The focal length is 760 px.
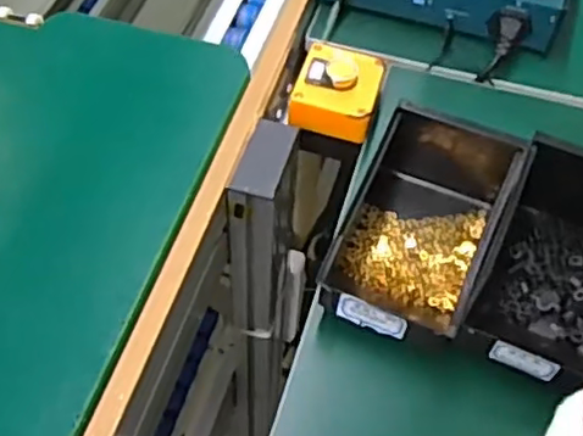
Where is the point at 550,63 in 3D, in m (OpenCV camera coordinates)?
(0.249, -0.148, 0.764)

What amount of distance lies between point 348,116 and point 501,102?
0.15 meters

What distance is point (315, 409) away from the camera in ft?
1.76

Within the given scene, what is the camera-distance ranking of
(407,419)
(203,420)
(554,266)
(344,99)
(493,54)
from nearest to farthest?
(407,419) → (554,266) → (344,99) → (493,54) → (203,420)

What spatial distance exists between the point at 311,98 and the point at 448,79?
15.0 centimetres

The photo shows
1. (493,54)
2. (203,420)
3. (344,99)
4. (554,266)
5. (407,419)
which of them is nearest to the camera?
(407,419)

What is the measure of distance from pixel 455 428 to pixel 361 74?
317mm

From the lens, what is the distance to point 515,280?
59.7 cm

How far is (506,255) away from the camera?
605 mm

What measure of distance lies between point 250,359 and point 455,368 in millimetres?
349

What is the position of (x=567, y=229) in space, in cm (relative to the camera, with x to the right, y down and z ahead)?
(22.1, 1.0, 62.7)

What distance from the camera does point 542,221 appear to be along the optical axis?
0.63 m

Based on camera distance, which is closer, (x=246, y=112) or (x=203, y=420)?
(x=246, y=112)

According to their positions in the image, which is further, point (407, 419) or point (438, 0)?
point (438, 0)

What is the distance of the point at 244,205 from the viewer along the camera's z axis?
2.059ft

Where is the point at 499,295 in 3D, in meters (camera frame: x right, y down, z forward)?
(0.158, 0.060, 0.589)

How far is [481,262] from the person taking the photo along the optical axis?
1.759ft

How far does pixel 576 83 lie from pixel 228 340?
1.505ft

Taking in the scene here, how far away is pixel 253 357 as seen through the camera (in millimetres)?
833

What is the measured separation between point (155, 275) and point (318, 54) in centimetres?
27.2

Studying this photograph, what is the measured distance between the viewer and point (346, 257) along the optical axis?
600 mm

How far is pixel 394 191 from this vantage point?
0.65m
